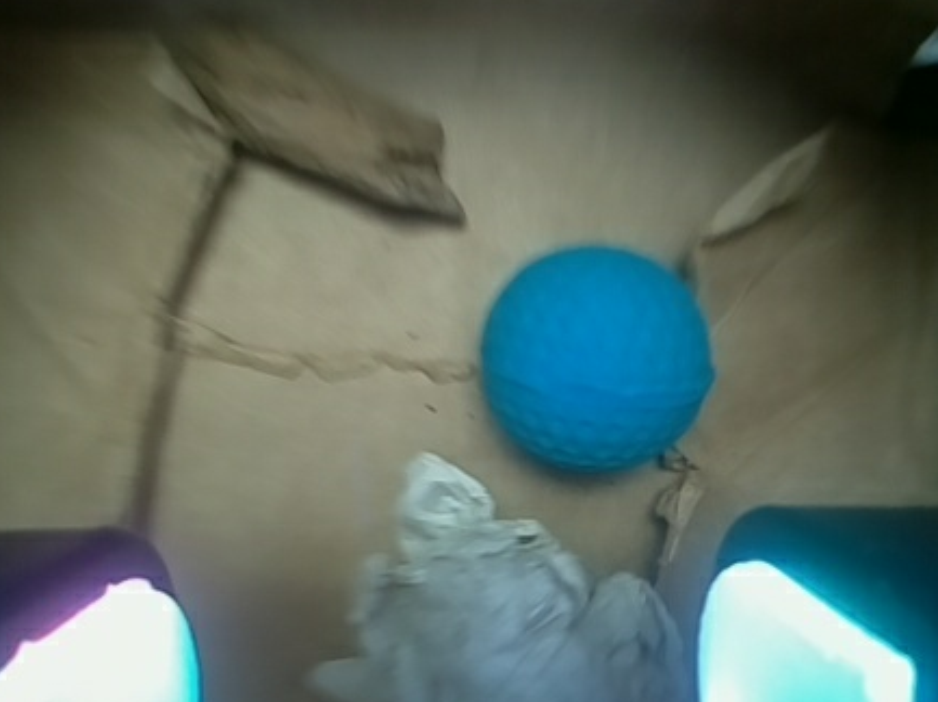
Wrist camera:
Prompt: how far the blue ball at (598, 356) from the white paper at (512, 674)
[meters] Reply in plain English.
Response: The direct distance between the blue ball at (598, 356) and the white paper at (512, 674) works out to 0.048 m.

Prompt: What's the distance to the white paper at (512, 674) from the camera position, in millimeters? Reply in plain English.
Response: In this image, the depth of the white paper at (512, 674) is roughly 98 mm.

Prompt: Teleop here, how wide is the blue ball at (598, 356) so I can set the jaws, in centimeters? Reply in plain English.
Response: The breadth of the blue ball at (598, 356) is about 3.7 cm.

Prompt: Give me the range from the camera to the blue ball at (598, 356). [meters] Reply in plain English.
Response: The blue ball at (598, 356) sits 0.109 m from the camera.

